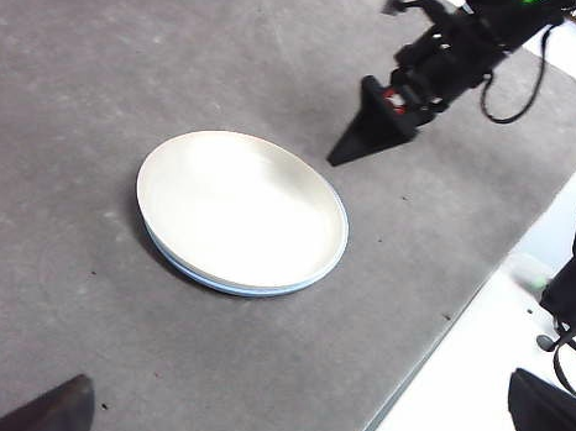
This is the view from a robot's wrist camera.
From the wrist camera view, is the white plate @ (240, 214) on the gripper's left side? yep
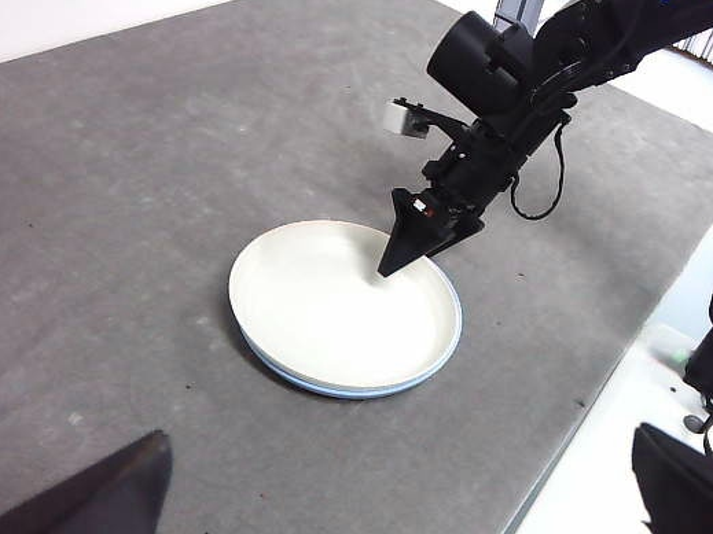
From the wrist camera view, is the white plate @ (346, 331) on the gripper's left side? yep
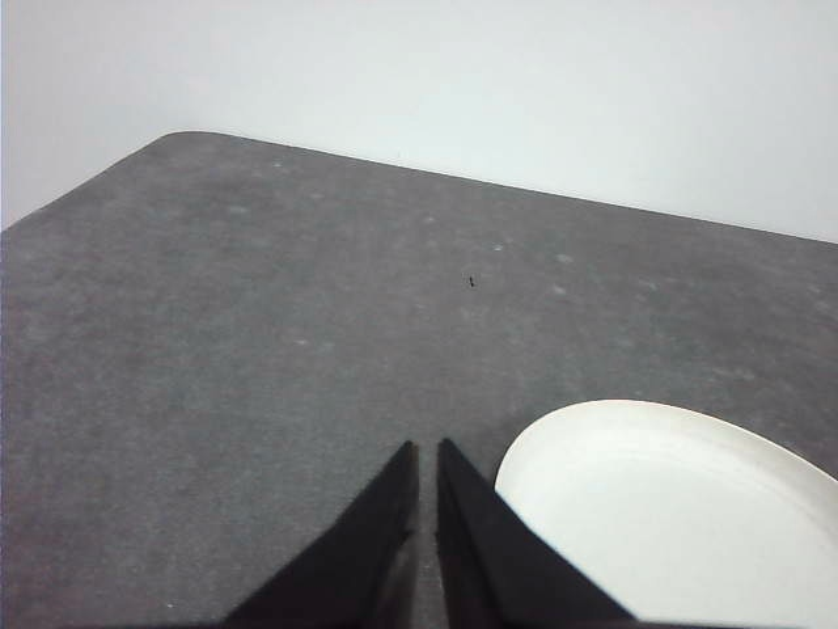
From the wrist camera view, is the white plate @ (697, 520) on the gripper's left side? nope
